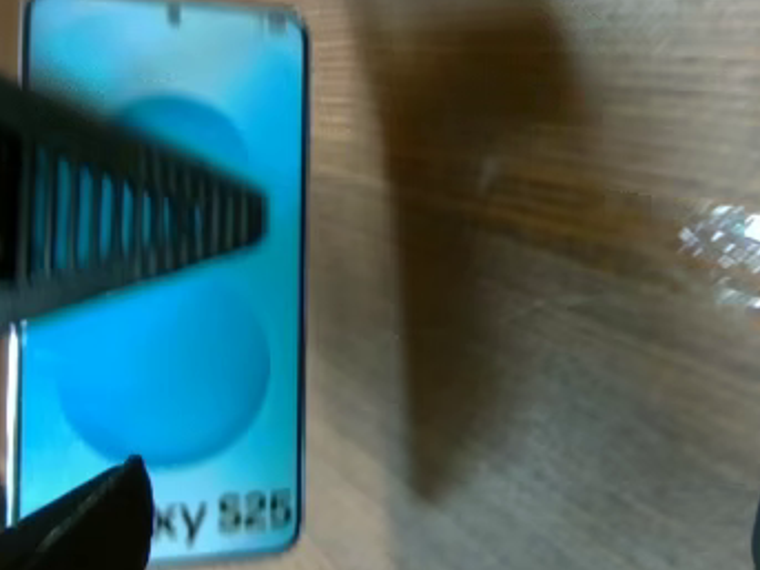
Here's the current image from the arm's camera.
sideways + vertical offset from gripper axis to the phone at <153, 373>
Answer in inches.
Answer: Left by 2.8 in, down by 1.1 in
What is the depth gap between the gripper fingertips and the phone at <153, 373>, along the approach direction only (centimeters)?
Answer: 6.9 cm
